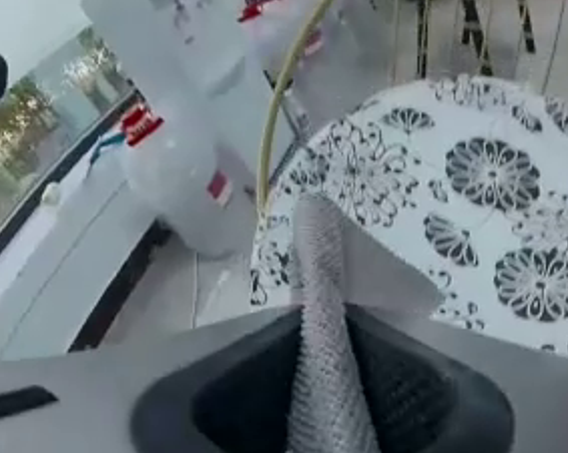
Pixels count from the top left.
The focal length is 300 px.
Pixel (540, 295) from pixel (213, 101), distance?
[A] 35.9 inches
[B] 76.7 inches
A

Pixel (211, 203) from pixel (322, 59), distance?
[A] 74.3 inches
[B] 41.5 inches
B

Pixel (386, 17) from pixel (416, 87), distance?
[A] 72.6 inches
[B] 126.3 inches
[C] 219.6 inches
A

